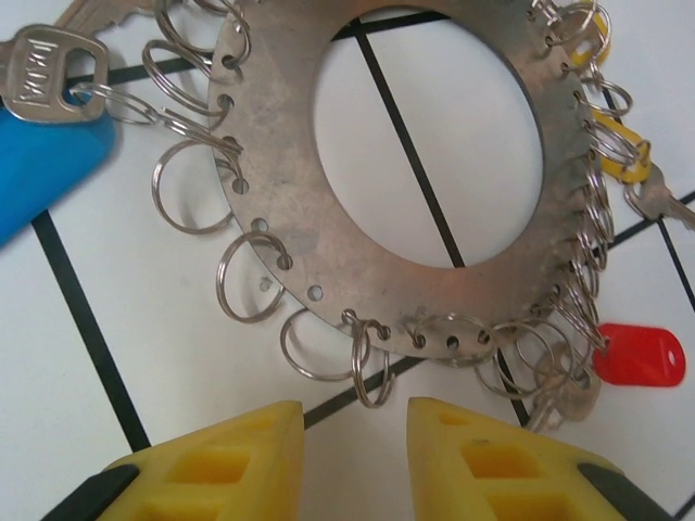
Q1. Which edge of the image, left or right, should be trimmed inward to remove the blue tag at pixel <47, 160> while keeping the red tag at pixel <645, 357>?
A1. Left

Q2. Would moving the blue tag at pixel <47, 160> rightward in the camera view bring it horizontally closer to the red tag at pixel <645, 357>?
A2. Yes

